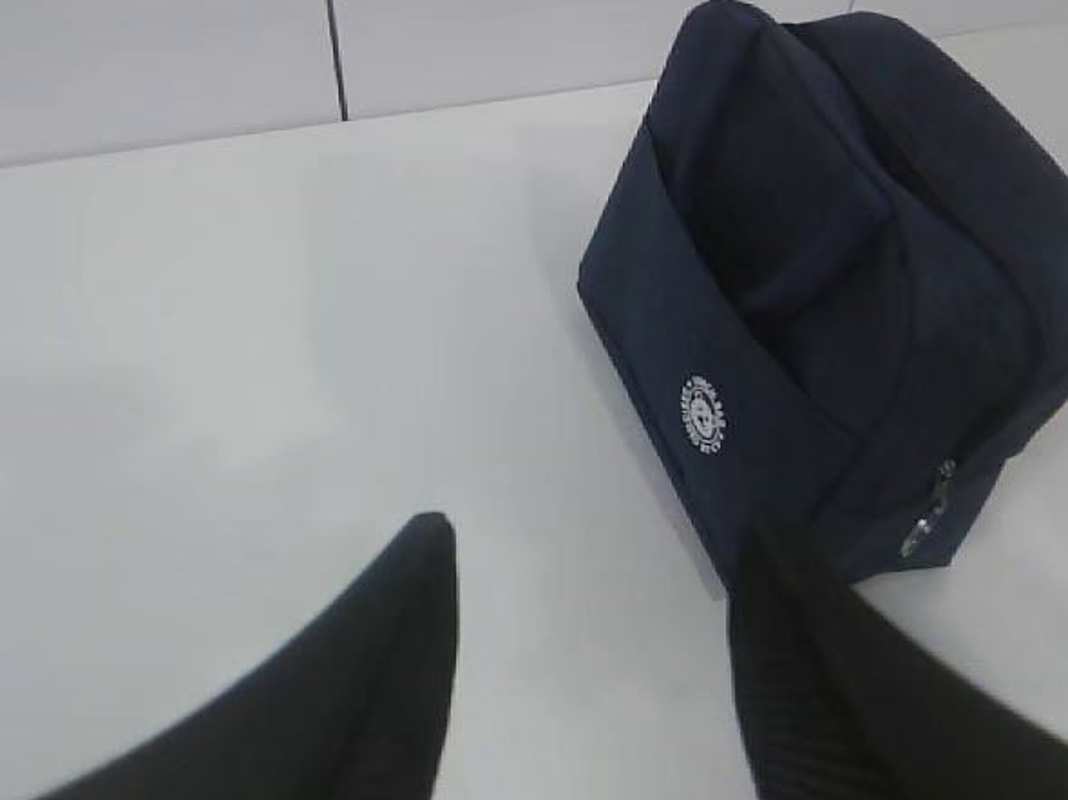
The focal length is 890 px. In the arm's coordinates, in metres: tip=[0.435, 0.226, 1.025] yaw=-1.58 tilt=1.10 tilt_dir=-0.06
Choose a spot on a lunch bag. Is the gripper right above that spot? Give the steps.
Lunch bag: at (851, 281)
Where the gripper would land: below the picture
Error right in the picture: about 0.106 m
Error up in the picture: about 0.174 m
Picture right, in the arm's axes = (cos(yaw), sin(yaw)) = (cos(-1.58), sin(-1.58)) = (-0.009, -1.000)
Picture up, in the arm's axes = (-sin(yaw), cos(yaw)) = (1.000, -0.009)
Move = error right * picture right + error up * picture up = 0.106 * (-0.009, -1.000) + 0.174 * (1.000, -0.009) = (0.173, -0.108) m
Target = tip + move = (0.435, 0.226) + (0.173, -0.108) = (0.608, 0.118) m
Distance to move = sqrt(0.173^2 + (-0.108)^2) = 0.204 m
Lined up (within 0.02 m)? 0.204 >= 0.02, so no
